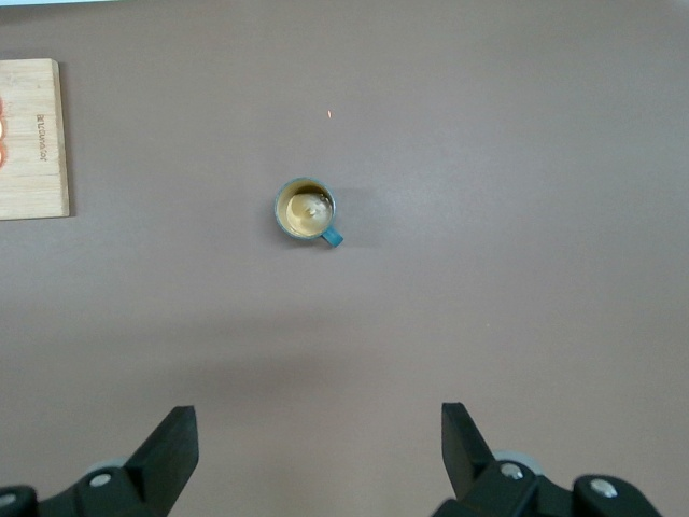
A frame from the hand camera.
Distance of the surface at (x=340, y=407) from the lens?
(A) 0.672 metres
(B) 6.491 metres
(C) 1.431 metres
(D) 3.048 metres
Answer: A
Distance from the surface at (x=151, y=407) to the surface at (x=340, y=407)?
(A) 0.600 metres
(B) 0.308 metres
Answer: B
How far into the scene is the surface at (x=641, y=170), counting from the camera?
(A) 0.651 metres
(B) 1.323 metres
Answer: A
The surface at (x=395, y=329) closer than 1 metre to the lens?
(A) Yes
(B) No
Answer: A
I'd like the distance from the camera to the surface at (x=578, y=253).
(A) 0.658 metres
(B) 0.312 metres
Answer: A
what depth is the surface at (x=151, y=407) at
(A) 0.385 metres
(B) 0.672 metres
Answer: B
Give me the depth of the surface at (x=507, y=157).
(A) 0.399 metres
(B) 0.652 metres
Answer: B
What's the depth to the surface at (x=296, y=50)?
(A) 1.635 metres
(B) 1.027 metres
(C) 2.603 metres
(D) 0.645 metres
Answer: D
